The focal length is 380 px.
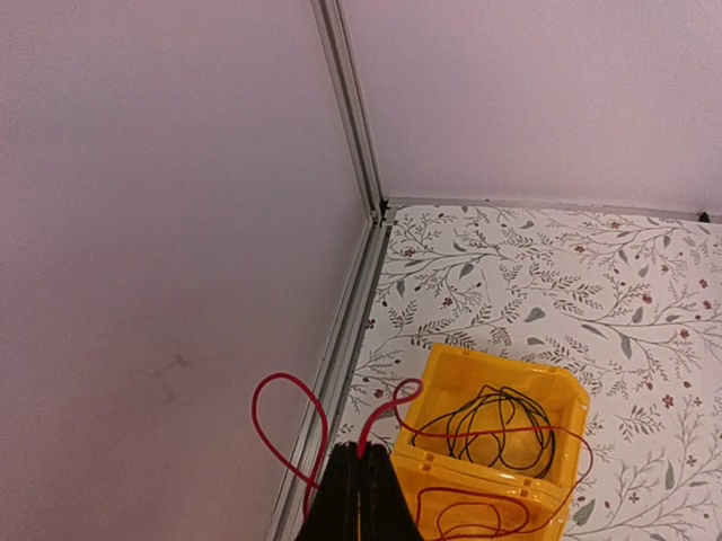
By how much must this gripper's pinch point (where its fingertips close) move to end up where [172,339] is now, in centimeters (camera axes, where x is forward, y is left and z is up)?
(16.9, 14.0, -0.4)

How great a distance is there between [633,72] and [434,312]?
17.38 inches

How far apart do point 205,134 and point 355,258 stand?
0.369 m

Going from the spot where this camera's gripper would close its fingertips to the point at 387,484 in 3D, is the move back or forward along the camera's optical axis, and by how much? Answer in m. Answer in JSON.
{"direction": "back", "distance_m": 0.021}

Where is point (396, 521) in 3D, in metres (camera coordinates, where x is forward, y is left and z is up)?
(0.060, -0.007, -0.047)

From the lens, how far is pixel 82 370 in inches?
7.33

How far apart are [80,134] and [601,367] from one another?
1.763ft

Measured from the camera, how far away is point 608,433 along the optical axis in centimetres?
33.3

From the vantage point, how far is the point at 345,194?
578 mm

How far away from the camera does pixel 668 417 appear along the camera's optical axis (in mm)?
319

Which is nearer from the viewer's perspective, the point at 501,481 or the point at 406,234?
the point at 501,481

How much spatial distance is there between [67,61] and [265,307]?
0.951 feet

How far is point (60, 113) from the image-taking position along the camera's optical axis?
15.9cm

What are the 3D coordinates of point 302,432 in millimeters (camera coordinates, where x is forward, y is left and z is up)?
(463, 71, -216)

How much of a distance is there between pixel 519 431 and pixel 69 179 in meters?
0.447

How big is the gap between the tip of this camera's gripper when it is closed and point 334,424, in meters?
0.371

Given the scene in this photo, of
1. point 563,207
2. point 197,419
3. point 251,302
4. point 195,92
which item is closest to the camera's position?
point 195,92

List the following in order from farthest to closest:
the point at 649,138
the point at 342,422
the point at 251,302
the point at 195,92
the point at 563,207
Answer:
the point at 563,207
the point at 649,138
the point at 342,422
the point at 251,302
the point at 195,92

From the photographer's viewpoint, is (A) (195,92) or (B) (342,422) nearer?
(A) (195,92)

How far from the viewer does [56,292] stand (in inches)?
6.71

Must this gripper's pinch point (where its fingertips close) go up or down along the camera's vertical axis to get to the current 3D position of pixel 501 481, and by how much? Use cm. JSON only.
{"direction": "down", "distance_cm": 13.0}

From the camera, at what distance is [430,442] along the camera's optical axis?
37.5cm

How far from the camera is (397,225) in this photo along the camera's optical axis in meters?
0.616

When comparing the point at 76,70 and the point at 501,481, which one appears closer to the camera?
the point at 76,70

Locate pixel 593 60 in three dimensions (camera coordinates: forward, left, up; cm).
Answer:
(39.9, -31.7, 27.5)

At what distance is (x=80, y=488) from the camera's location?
17.1 cm

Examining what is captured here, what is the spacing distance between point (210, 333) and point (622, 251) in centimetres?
55.5
